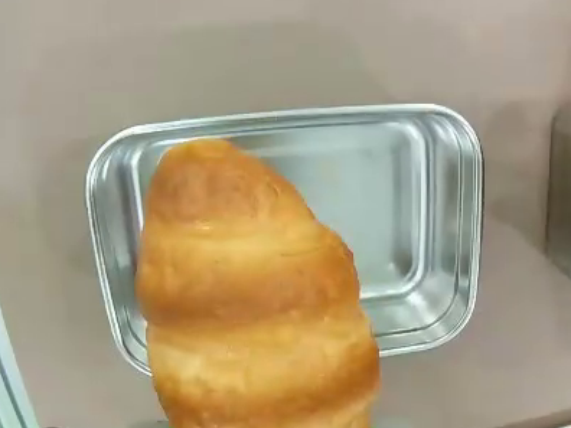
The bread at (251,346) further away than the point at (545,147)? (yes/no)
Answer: no
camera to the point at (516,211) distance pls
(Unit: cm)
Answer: 30.8
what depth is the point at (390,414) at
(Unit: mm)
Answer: 339
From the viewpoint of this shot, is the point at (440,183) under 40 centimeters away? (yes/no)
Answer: yes
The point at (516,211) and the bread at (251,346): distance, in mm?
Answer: 267
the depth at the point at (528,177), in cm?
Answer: 30.3
